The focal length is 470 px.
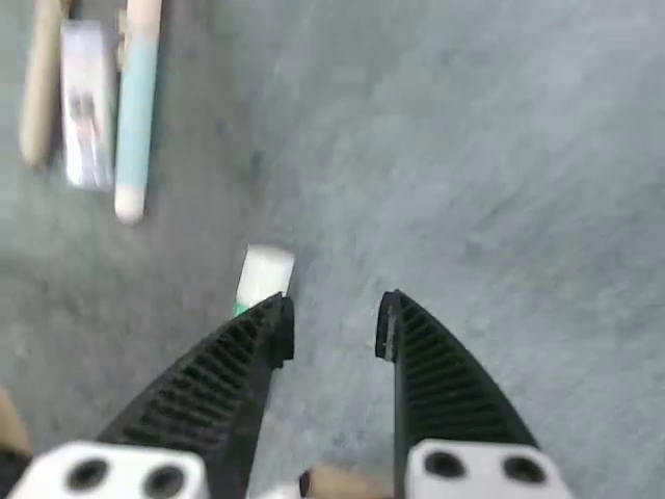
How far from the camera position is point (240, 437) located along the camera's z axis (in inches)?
3.52

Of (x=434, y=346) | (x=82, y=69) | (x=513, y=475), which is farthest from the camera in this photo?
(x=82, y=69)

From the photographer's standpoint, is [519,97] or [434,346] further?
[519,97]

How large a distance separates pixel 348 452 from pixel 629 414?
123 mm

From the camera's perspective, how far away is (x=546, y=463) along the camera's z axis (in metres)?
0.074

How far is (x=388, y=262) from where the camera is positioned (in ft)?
0.642

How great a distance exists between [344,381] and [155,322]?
8.5 cm

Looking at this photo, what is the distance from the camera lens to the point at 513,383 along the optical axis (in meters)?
0.204

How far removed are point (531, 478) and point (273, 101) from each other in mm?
153

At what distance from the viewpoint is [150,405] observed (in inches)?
3.44

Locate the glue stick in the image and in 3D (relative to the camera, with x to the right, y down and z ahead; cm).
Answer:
[266,273], at (-2.3, 1.1, 18.3)

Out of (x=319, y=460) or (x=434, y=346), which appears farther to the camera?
(x=319, y=460)

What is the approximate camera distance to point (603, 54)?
17.2cm

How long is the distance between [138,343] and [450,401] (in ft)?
0.498

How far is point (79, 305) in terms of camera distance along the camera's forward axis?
0.198m

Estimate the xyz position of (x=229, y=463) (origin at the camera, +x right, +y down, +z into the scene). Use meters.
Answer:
(-0.017, 0.038, 0.082)

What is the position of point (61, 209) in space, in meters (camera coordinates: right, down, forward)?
(-0.106, -0.014, 0.190)

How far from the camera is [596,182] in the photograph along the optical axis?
0.182 m
